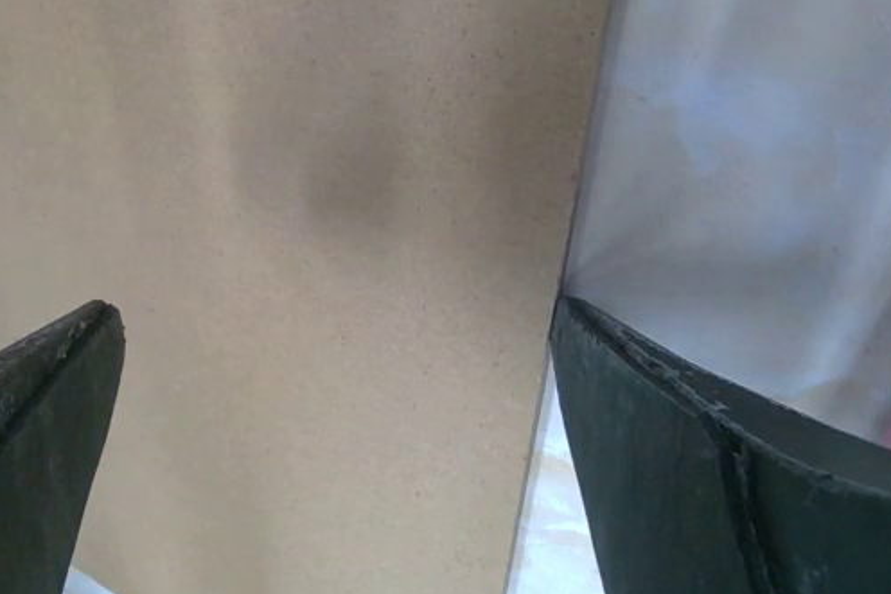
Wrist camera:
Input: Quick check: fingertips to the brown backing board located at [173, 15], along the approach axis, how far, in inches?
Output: 2.3
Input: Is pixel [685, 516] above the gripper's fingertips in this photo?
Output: no
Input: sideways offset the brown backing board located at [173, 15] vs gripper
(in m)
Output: left: 0.035
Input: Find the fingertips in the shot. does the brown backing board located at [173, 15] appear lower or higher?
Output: higher
